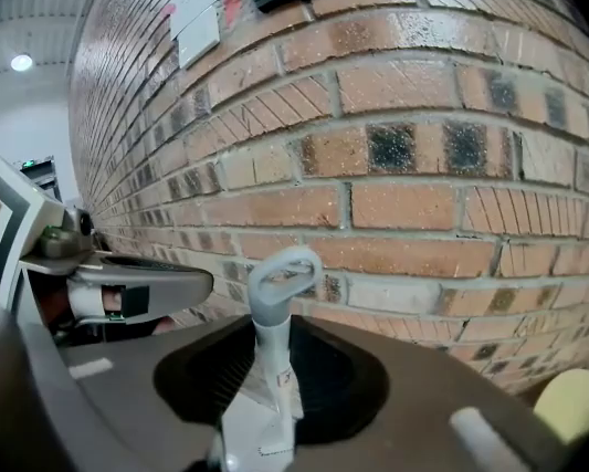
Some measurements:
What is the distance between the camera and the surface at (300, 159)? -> 18.0 cm.
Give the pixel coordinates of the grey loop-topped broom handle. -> (270, 350)
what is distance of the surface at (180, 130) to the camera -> 22.5 cm.
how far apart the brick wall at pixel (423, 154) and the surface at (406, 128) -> 2.9 cm.
